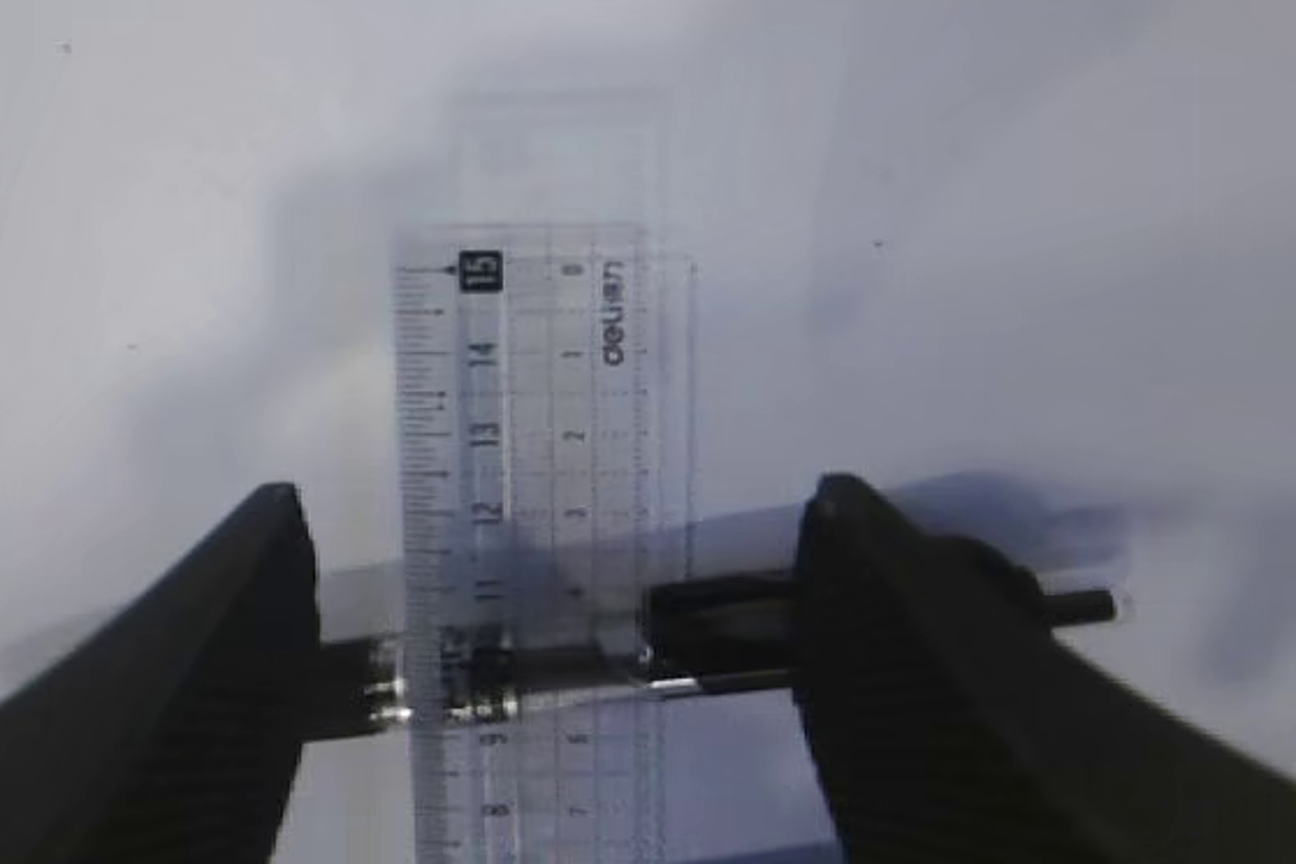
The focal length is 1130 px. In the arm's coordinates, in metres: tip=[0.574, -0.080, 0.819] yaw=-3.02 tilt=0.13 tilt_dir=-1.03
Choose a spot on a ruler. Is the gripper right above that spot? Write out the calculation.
Ruler: pixel (536, 334)
Going straight down, the gripper lands at: (554, 413)
Offset right in the picture ≈ -0.002 m
Offset up in the picture ≈ 0.010 m
Picture right, in the arm's axes = (cos(yaw), sin(yaw)) = (cos(-3.02), sin(-3.02)) = (-0.993, -0.121)
Picture up, in the arm's axes = (-sin(yaw), cos(yaw)) = (0.121, -0.993)
Move = offset right × picture right + offset up × picture up = -0.002 × (-0.993, -0.121) + 0.010 × (0.121, -0.993) = (0.003, -0.010) m
New position = tip + move = (0.574, -0.080) + (0.003, -0.010) = (0.577, -0.090) m
Distance to move = √(0.003² + (-0.010)²) = 0.010 m
Lined up (within 0.02 m)? 0.010 < 0.02, so yes
